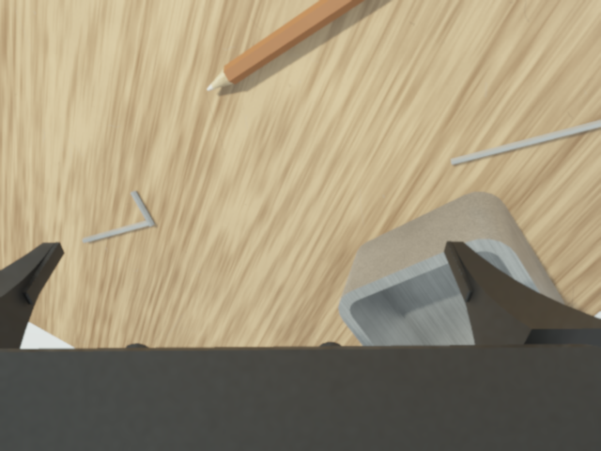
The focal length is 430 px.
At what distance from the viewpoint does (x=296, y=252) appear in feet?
0.91

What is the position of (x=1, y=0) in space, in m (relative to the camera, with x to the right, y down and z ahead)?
(-0.175, -0.131, 0.252)

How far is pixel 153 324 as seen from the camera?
35.4cm

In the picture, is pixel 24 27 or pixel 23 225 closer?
pixel 24 27

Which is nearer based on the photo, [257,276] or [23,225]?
[257,276]

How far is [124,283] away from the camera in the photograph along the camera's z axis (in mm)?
340

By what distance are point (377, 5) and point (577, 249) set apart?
15.7 cm

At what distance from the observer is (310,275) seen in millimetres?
282

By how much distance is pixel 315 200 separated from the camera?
0.833 ft

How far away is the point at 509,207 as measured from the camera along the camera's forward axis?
0.22m

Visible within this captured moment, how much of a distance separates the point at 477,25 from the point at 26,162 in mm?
301

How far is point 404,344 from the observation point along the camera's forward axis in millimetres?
257

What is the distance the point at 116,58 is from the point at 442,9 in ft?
0.58

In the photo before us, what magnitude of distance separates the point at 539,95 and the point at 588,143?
0.105 feet

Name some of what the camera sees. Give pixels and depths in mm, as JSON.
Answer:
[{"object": "hex key", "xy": [527, 142], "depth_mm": 202}, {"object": "pencil", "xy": [283, 39], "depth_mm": 206}, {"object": "tray", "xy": [436, 290], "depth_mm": 256}]

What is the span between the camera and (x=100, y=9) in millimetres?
237

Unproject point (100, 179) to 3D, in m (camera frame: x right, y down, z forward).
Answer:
(-0.137, -0.031, 0.296)

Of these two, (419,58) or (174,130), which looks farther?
(174,130)
